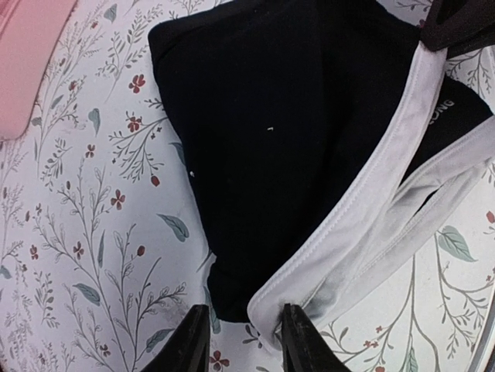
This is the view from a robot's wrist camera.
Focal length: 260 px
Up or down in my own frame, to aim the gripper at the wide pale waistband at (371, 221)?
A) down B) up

B)

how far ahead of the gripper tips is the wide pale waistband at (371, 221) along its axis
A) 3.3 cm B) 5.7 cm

A)

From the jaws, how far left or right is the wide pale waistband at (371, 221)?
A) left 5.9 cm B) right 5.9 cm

B)

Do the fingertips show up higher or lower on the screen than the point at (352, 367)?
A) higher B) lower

A)

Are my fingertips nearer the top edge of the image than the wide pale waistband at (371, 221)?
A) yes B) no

B)

